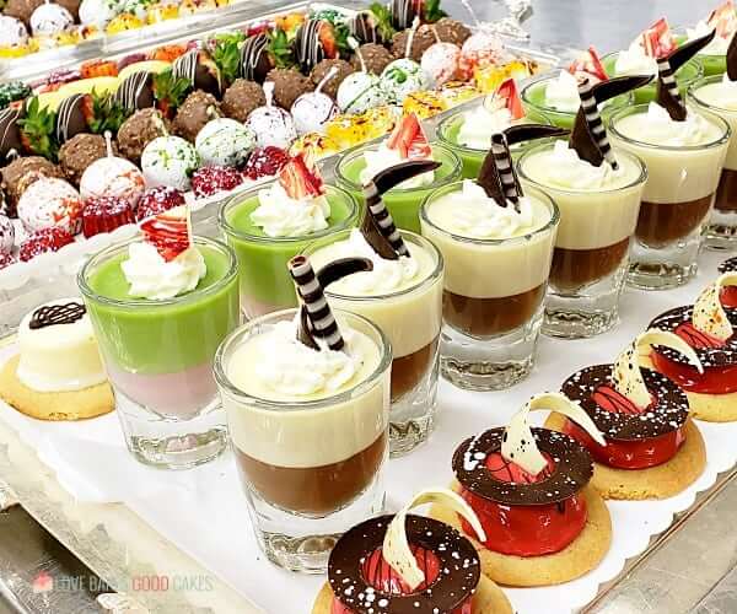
Question: When you look at this picture and think about how far things are from the camera, which would you say is nearer, the milk chocolate truffle located at 140,133 or the striped chocolate stick located at 313,308? Tell me briefly.
Answer: the striped chocolate stick

Question: What depth does the camera see the shot glass dessert located at 306,423 at? Tell me briefly.
Answer: I'd estimate 41.5 centimeters.

Question: The layered dessert in glass located at 165,337 is how far from the camera? Tell me briefly.
Answer: About 46.5 centimeters from the camera.

Question: Which of these is closer to the viewer: point 11,27 or the strawberry slice garnish located at 168,232? Tell me briefly.
Answer: Should be the strawberry slice garnish located at 168,232.

Question: Is point 500,343 nearer the camera than point 569,479, or is it the reverse? Tell me briefly.
Answer: That would be point 569,479.

Question: Give me the range from the camera to the chocolate curl garnish located at 380,211. Tell me briefly.
Answer: 46.5 centimeters, roughly.

Question: How far is point 693,469 from me, looking through this camera? Tell me briefly.
Answer: Point 693,469 sits about 47.5 centimeters away.

